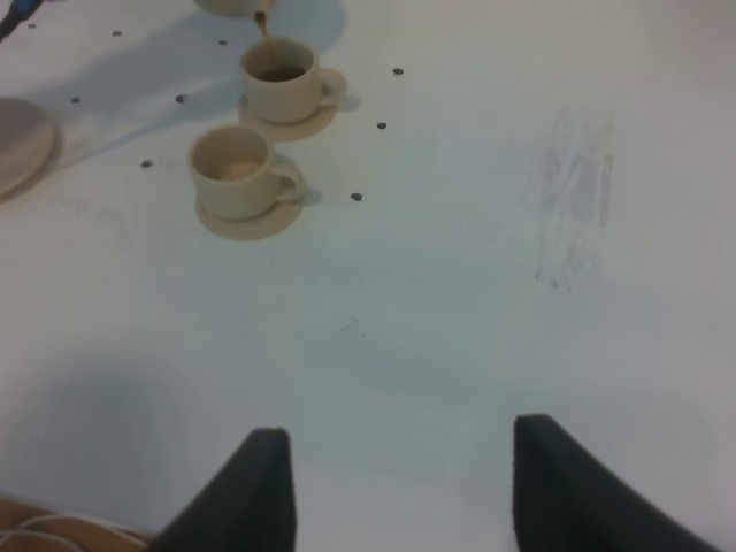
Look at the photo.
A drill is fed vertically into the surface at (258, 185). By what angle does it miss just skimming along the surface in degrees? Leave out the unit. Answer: 1
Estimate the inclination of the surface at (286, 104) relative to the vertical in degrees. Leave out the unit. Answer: 4
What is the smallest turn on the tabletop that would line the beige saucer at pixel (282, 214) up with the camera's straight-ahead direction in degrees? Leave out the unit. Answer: 89
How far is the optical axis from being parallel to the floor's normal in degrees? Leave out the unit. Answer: 37
